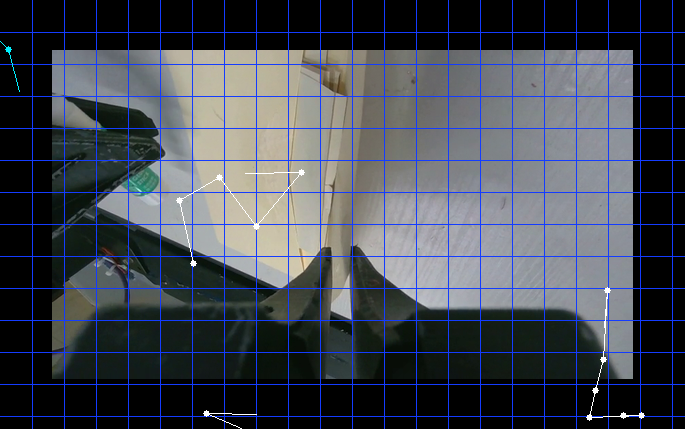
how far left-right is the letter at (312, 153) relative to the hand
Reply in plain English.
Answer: Close to 1.5cm left.
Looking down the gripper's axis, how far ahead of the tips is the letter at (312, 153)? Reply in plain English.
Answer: The letter at (312, 153): 4.6cm.
